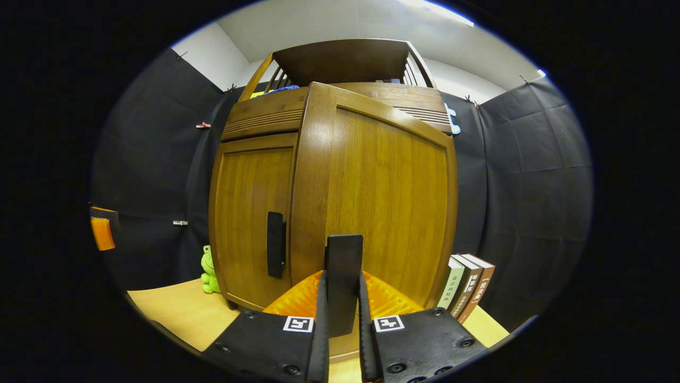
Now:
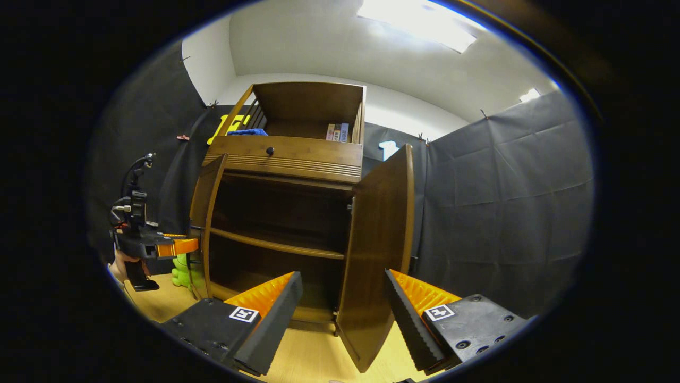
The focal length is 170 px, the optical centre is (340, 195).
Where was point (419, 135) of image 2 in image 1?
[467, 97]
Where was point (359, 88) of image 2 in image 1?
[402, 42]
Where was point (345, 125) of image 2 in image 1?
[395, 80]
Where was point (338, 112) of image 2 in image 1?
[382, 69]
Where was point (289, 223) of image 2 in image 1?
hidden
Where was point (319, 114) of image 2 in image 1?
[359, 73]
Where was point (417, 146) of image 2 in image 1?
[468, 108]
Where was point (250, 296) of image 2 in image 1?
on the gripper
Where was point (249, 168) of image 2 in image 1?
[288, 126]
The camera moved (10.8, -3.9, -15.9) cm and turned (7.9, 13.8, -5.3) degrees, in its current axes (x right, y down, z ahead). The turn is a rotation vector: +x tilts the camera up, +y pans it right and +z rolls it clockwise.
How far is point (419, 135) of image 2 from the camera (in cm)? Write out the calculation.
Same point in image 1: (467, 97)
Lens distortion: too large to triangulate
Depth by eye ≈ 132.4 cm
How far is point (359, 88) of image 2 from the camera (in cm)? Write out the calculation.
Same point in image 1: (402, 42)
Lens distortion: too large to triangulate
Depth by eye ≈ 66.6 cm
